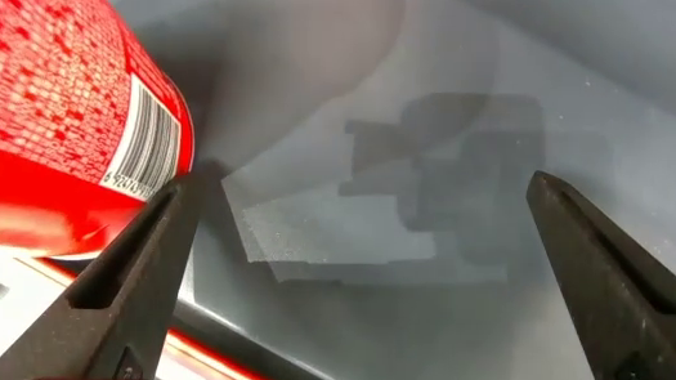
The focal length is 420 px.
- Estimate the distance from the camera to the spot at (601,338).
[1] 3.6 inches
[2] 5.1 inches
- [1] 3.6 inches
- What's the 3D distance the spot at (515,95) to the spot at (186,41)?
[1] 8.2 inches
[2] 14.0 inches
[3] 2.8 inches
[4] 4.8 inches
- [4] 4.8 inches
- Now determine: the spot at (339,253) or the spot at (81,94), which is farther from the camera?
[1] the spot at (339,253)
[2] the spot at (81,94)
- [1] the spot at (339,253)
